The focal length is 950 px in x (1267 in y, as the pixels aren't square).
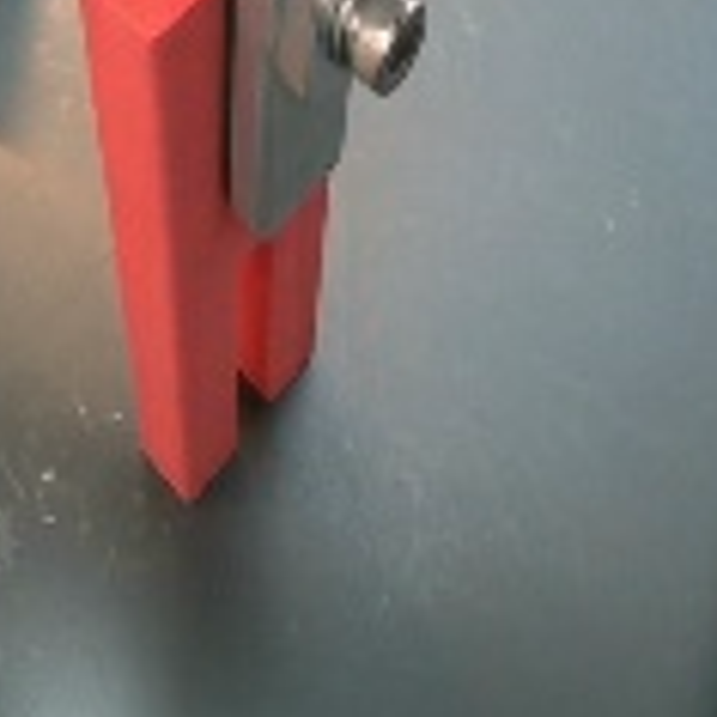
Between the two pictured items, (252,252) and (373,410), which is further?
(373,410)

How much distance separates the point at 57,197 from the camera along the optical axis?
218 millimetres

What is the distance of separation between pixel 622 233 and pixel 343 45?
0.426 ft

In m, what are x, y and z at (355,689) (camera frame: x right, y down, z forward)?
(-0.001, 0.047, 0.185)

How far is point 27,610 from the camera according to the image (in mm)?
182

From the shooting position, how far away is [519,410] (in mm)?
212

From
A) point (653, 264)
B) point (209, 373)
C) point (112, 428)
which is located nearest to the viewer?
point (209, 373)

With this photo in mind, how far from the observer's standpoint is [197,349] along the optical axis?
0.17 meters

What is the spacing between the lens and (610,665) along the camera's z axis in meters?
0.19

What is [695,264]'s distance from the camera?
232mm

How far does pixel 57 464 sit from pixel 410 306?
8.2cm

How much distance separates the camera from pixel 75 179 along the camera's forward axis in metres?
0.22

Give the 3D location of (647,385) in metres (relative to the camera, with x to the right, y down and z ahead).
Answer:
(0.061, 0.004, 0.218)

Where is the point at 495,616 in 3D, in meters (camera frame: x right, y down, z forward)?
(0.026, 0.038, 0.194)

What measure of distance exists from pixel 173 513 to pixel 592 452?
0.09m

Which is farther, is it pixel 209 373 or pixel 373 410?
pixel 373 410

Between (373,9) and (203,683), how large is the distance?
0.11m

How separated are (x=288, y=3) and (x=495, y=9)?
145 mm

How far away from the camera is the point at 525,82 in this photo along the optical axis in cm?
24.8

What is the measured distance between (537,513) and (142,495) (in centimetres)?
8.1

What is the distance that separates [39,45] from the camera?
0.772ft

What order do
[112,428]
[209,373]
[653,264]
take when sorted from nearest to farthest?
[209,373] → [112,428] → [653,264]

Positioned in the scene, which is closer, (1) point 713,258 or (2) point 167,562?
(2) point 167,562
